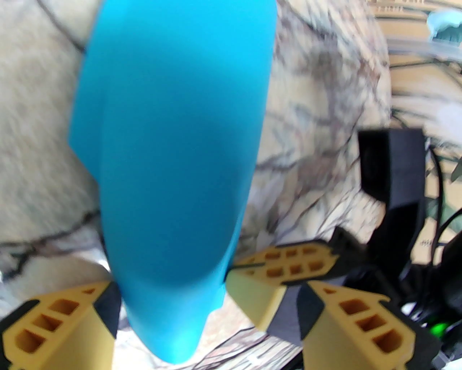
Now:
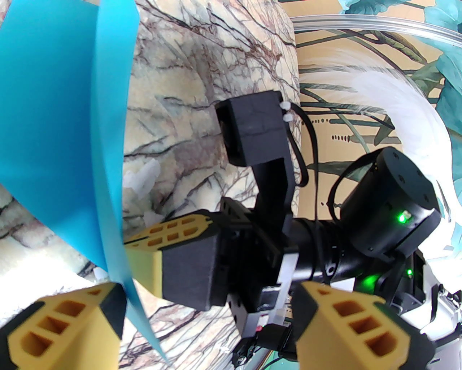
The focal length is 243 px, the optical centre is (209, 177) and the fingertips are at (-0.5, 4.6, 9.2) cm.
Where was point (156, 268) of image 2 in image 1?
[273, 303]
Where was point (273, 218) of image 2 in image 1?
[390, 260]
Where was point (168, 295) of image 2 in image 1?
[273, 329]
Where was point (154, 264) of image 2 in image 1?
[272, 299]
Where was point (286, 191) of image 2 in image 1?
[413, 235]
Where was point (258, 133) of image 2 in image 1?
[407, 172]
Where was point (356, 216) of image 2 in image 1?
[452, 262]
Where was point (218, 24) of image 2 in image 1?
[337, 33]
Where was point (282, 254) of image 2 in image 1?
[402, 303]
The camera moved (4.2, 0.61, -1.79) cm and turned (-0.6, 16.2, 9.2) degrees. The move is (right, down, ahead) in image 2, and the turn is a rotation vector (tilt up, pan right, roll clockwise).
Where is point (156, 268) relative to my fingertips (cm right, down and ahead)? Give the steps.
In image 1: (273, 303)
Lens distortion: too large to triangulate
Depth by eye ≈ 13.0 cm
Right of the camera ≈ -3.0 cm
Down from the camera ≈ 5.2 cm
From the fingertips = (right, down, depth) - fingertips = (-3.0, 5.2, 13.0) - (-0.5, 4.6, 9.2) = (-2.5, 0.6, 3.8) cm
Between the fingers? no
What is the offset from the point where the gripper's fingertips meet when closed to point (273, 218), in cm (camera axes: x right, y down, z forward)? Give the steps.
In image 1: (390, 260)
Lens distortion: too large to triangulate
Depth by eye ≈ 14.9 cm
Right of the camera ≈ 4.1 cm
Down from the camera ≈ 2.6 cm
From the fingertips = (right, down, depth) - fingertips = (4.1, 2.6, 14.9) - (-0.5, 4.6, 9.2) = (4.6, -2.0, 5.7) cm
Between the fingers? no
